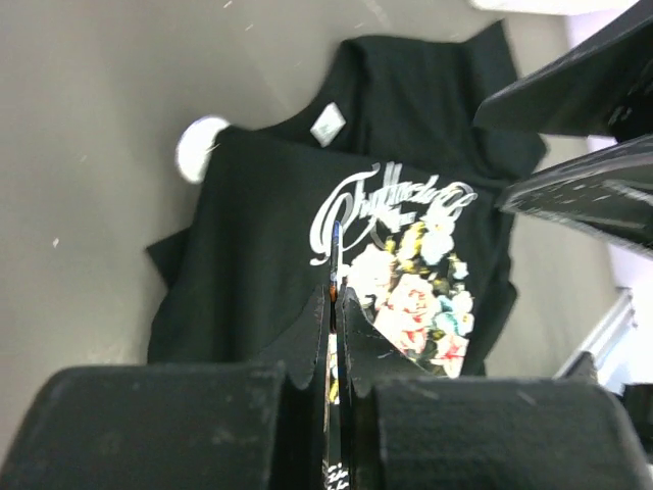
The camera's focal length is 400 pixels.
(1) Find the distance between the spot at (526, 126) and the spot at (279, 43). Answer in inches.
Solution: Roughly 8.2 inches in a straight line.
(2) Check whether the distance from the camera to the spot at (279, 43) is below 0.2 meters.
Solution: no
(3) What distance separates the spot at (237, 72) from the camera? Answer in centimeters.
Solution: Around 29.5 centimeters.
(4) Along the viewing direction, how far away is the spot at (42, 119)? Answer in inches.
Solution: Somewhere near 8.8 inches.
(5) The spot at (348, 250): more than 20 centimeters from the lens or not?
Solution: yes
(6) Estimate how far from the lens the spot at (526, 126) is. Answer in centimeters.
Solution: 20.0 centimeters or so.
